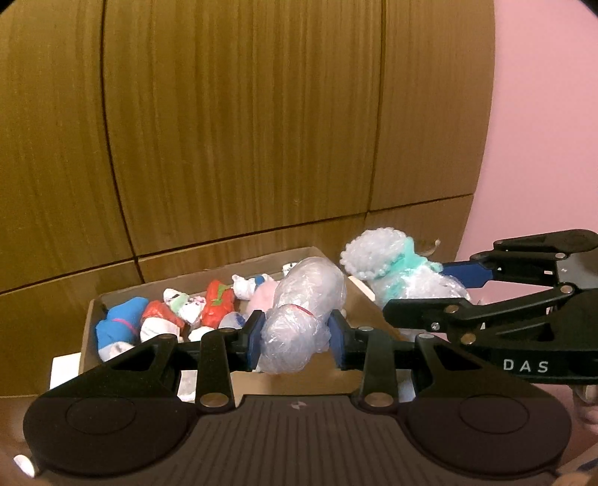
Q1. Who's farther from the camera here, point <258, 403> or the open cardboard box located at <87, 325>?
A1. open cardboard box located at <87, 325>

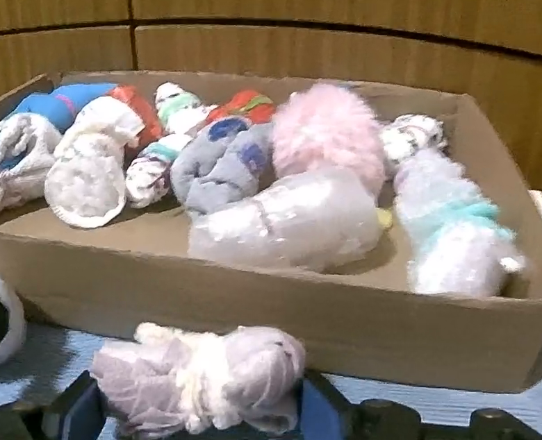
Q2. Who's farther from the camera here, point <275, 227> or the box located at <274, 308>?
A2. point <275, 227>

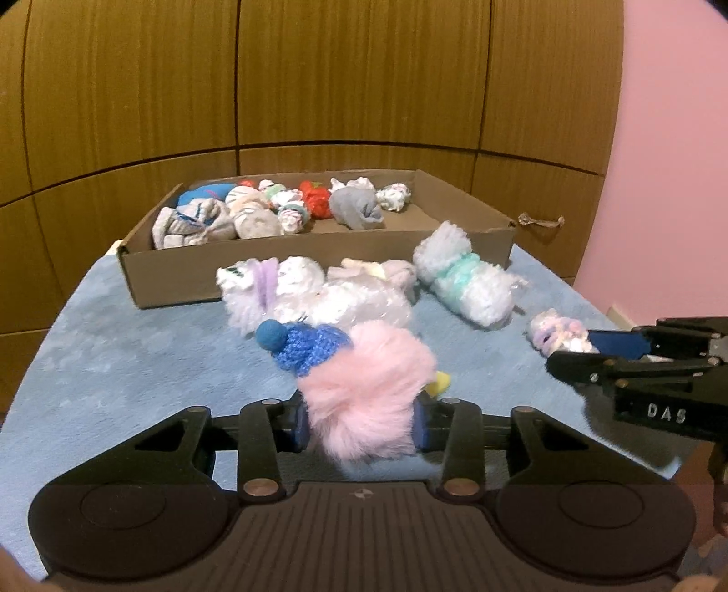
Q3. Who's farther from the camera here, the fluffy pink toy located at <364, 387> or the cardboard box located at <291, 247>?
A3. cardboard box

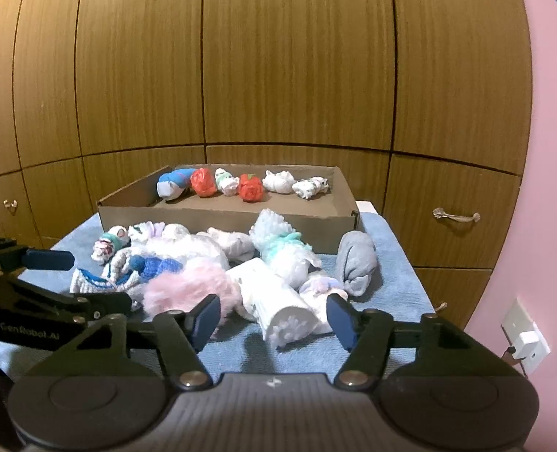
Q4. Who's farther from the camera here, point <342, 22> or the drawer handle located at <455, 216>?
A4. drawer handle located at <455, 216>

